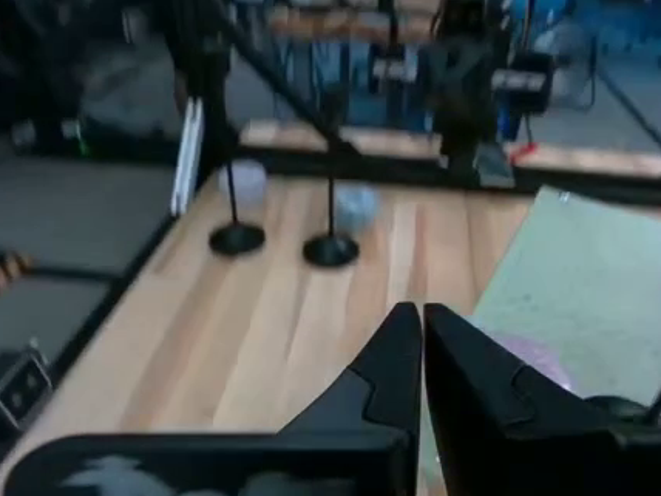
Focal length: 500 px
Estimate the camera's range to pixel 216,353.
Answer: The range from the camera to pixel 216,353 is 48.7 cm.
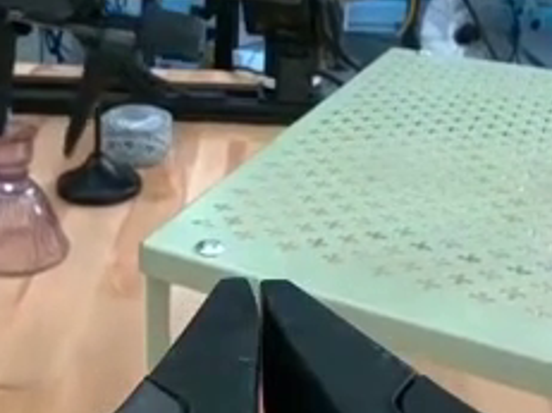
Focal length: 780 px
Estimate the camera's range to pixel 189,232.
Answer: The range from the camera to pixel 189,232 is 27.5 cm.
